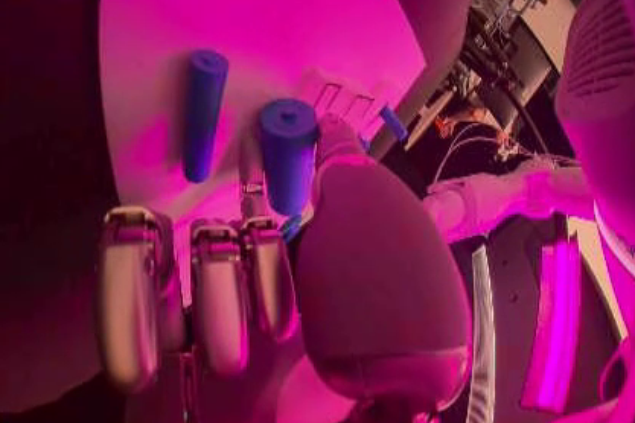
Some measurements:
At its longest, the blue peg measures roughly 5 cm.
